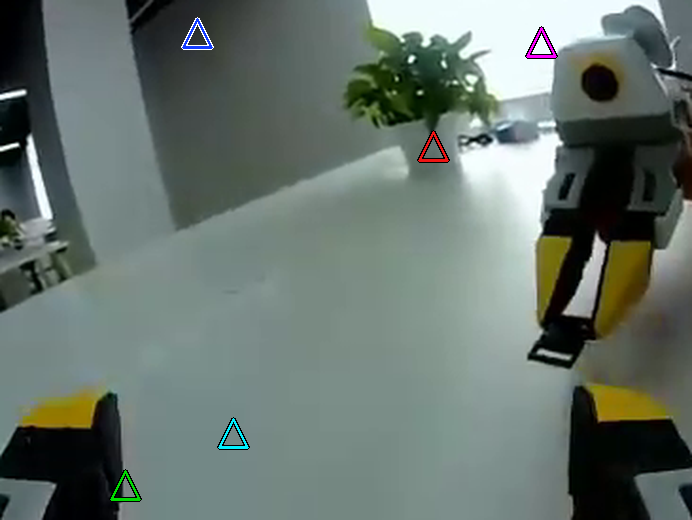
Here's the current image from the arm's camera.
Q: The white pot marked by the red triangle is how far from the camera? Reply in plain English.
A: The camera is 86.3 cm from the white pot marked by the red triangle.
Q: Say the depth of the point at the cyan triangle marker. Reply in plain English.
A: Looks like 21.5 cm.
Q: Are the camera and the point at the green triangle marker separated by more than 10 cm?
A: yes
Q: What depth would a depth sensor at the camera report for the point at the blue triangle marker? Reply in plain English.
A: Around 266.2 cm.
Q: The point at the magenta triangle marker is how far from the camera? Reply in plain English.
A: I'd say 177.6 cm.
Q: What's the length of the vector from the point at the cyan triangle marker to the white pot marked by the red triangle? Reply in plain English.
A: That's roughly 78.6 cm.
